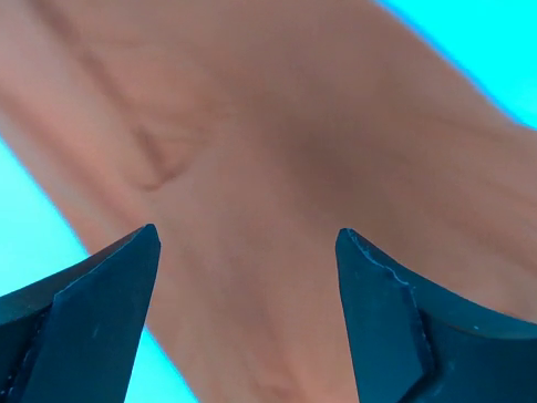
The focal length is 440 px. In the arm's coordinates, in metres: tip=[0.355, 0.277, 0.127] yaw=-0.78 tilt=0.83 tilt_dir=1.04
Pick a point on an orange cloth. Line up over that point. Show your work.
Orange cloth: pixel (212, 90)
Going straight down, the gripper lands at: (302, 203)
Error right in the image ≈ -0.054 m
Error up in the image ≈ 0.066 m
Image right, in the arm's axes = (cos(yaw), sin(yaw)) = (cos(-0.78), sin(-0.78)) = (0.711, -0.703)
Image up, in the arm's axes = (-sin(yaw), cos(yaw)) = (0.703, 0.711)
Move = error right * image right + error up * image up = -0.054 * (0.711, -0.703) + 0.066 * (0.703, 0.711) = (0.008, 0.085) m
Goal = tip + move = (0.355, 0.277) + (0.008, 0.085) = (0.363, 0.362) m
Distance to move = sqrt(0.008^2 + 0.085^2) = 0.085 m
Already lined up (within 0.02 m)? 0.085 >= 0.02, so no
